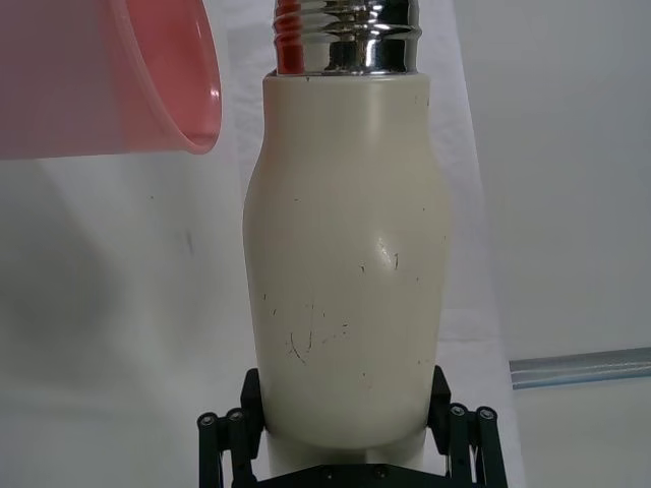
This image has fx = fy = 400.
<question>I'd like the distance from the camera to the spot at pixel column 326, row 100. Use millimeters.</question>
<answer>The depth is 101 mm.</answer>
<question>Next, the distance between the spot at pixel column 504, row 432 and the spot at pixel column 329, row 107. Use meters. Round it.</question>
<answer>Approximately 0.53 m.</answer>
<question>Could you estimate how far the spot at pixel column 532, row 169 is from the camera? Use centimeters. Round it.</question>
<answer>I'd say 74 cm.</answer>
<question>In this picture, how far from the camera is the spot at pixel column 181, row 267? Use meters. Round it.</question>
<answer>Looks like 0.29 m.</answer>
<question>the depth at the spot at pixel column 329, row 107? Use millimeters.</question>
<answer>Roughly 102 mm.</answer>
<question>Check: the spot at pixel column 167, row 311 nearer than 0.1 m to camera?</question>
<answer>No</answer>
